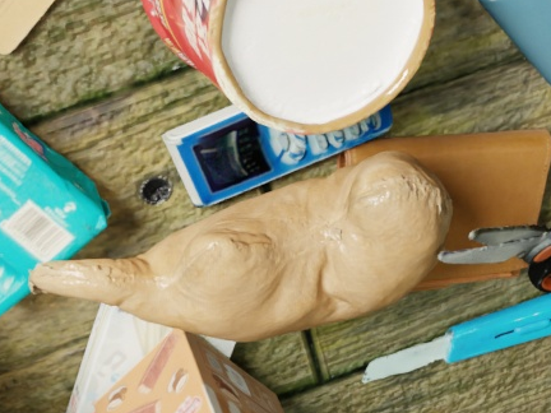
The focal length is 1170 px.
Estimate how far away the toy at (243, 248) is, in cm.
63.2
